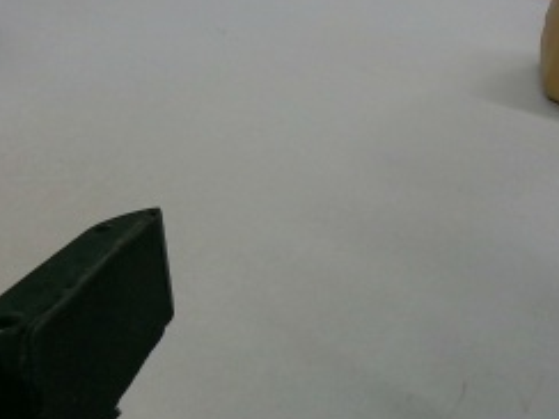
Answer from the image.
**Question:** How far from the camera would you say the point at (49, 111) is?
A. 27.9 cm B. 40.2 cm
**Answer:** A

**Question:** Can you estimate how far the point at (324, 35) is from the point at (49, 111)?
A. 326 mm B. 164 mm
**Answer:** B

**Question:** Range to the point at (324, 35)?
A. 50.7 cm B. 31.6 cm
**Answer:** B

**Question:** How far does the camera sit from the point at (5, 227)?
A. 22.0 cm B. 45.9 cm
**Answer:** A

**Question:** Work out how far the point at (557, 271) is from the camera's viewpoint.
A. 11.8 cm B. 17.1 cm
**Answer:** B

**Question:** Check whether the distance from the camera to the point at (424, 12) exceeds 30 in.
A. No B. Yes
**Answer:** A

